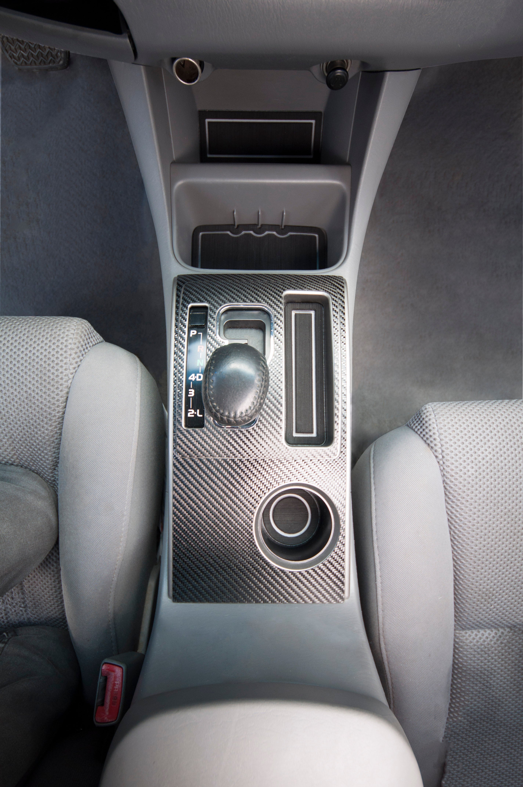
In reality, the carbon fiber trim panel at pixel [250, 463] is 17.9 cm wide.
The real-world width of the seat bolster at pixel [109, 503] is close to 10.0 cm.
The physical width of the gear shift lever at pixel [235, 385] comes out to 6.2 cm.
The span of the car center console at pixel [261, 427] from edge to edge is 19.3 cm.
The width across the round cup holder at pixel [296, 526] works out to 9.2 cm.
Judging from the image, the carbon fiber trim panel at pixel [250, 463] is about 34.2 cm long.
